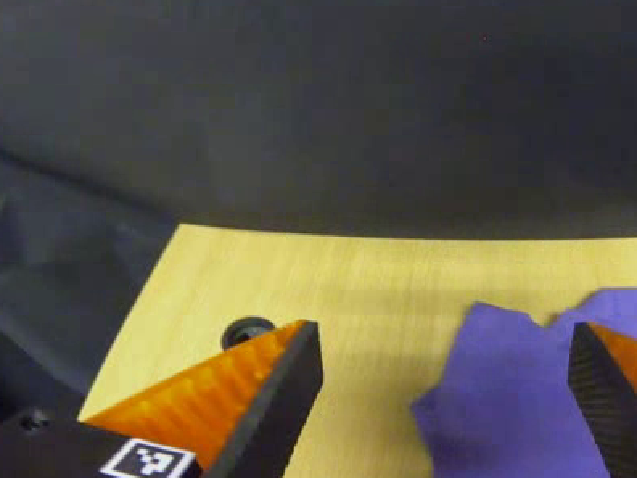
<question>Is the distance from the camera to the purple garment at pixel 515,461 smaller than the distance from the camera to pixel 24,45? Return a boolean.</question>
<answer>True</answer>
<question>Is the distance from the camera to pixel 214,374 smaller than the distance from the camera to pixel 116,95? Return a boolean.</question>
<answer>True</answer>
<question>Is the distance from the camera to pixel 439,409 smaller than the distance from the camera to pixel 530,103? Return a boolean.</question>
<answer>False</answer>
<question>Is the distance from the camera to pixel 478,428 smaller than the distance from the camera to pixel 126,391? Return a boolean.</question>
<answer>True</answer>
<question>Work out how far the purple garment at pixel 515,461 is from pixel 24,45.</question>
<answer>55.0 cm</answer>
<question>Straight-line distance, pixel 439,409 to pixel 126,391?</question>
<answer>29.1 cm</answer>
<question>Give the 3D distance separating pixel 478,428 and pixel 530,103.</question>
<answer>27.7 cm</answer>
